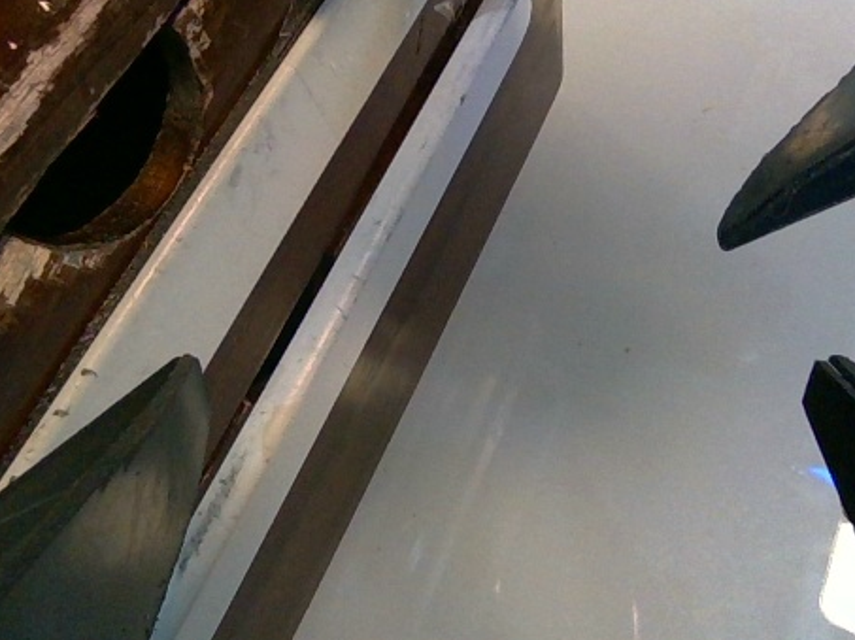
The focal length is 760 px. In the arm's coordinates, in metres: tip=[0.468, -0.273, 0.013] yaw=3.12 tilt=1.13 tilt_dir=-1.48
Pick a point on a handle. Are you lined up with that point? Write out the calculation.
Handle: at (395, 235)
Spot straight below the gripper: (571, 591)
Gap right in the picture ≈ -0.018 m
Gap up in the picture ≈ 0.032 m
Picture right, in the arm's axes = (cos(yaw), sin(yaw)) = (cos(3.12), sin(3.12)) = (-1.000, 0.022)
Picture up, in the arm's axes = (-sin(yaw), cos(yaw)) = (-0.022, -1.000)
Move = gap right × picture right + gap up × picture up = -0.018 × (-1.000, 0.022) + 0.032 × (-0.022, -1.000) = (0.017, -0.032) m
Goal = tip + move = (0.468, -0.273) + (0.017, -0.032) = (0.485, -0.305) m
Distance to move = √(0.017² + (-0.032)²) = 0.036 m
Lined up (within 0.02 m)? 0.036 ≥ 0.02, so no
